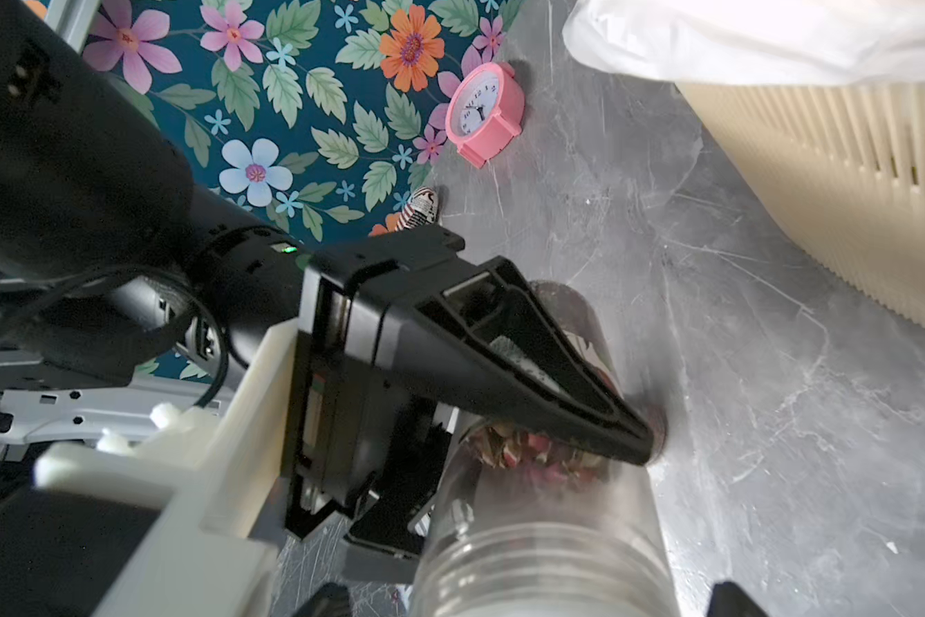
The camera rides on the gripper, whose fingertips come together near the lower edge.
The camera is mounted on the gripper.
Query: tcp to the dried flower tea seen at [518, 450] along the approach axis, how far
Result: 4.3 cm
